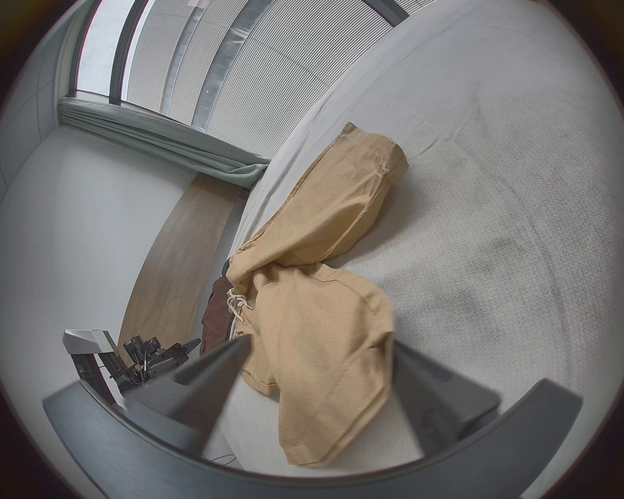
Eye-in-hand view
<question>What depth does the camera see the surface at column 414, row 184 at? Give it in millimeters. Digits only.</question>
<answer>126</answer>
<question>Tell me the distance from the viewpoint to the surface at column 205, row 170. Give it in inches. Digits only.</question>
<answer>41.1</answer>
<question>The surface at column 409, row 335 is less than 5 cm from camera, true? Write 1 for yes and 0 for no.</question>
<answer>0</answer>
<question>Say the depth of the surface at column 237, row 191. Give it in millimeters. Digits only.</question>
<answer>1302</answer>
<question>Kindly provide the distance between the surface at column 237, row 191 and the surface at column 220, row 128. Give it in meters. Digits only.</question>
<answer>0.533</answer>
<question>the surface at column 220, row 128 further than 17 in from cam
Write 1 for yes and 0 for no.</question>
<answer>1</answer>
